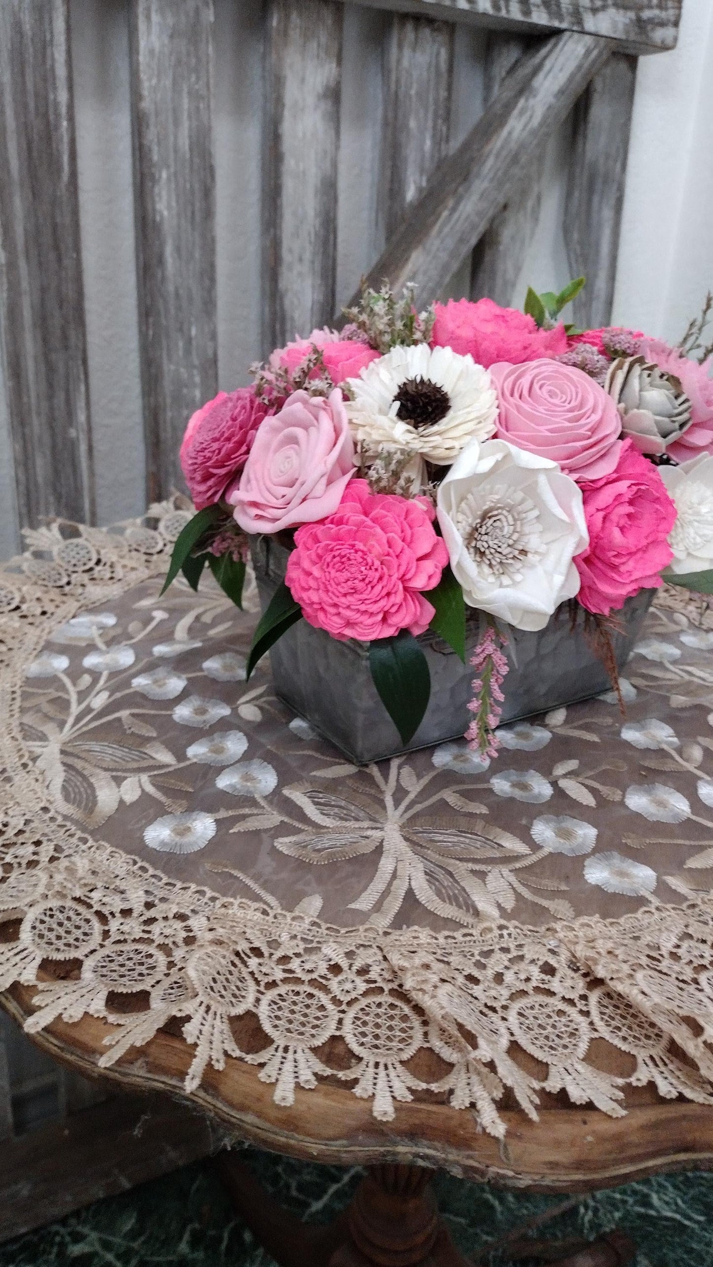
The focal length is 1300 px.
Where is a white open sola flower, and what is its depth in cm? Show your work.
Pixel: (511, 531)
Endpoints: (486, 442), (540, 627)
Span in pixels = √((540 − 486)² + (627 − 442)²) = 193 px
Physical span ≈ 9.4 cm
Depth = focal length × physical span / span in pixels = 1300 × 9.4 / 193 = 63.3 cm
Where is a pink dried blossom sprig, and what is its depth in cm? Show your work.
Pixel: (487, 689)
Endpoints: (482, 756), (492, 617)
Span in pixels = √((492 − 482)² + (756 − 617)²) = 139 px
Physical span ≈ 7.0 cm
Depth = focal length × physical span / span in pixels = 1300 × 7.0 / 139 = 65.5 cm
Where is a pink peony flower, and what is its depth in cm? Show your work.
Pixel: (624, 532)
Endpoints: (607, 615), (640, 454)
Span in pixels = √((640 − 607)² + (615 − 454)²) = 164 px
Physical span ≈ 8.3 cm
Depth = focal length × physical span / span in pixels = 1300 × 8.3 / 164 = 65.8 cm
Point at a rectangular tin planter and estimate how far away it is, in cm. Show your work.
Pixel: (360, 707)
Endpoints: (273, 673), (627, 658)
Span in pixels = √((627 − 273)² + (673 − 658)²) = 354 px
Physical span ≈ 19.7 cm
Depth = focal length × physical span / span in pixels = 1300 × 19.7 / 354 = 72.3 cm
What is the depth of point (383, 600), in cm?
61.7
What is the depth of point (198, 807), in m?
0.663
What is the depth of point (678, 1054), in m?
0.534
